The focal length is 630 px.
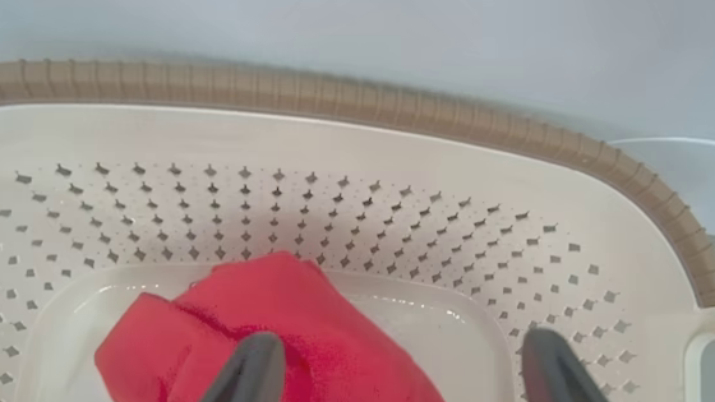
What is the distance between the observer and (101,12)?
0.204m

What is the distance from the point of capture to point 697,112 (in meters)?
0.246

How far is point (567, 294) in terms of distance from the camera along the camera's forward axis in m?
0.221

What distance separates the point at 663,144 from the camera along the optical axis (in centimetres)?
26.5

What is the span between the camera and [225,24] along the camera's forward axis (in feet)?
0.684
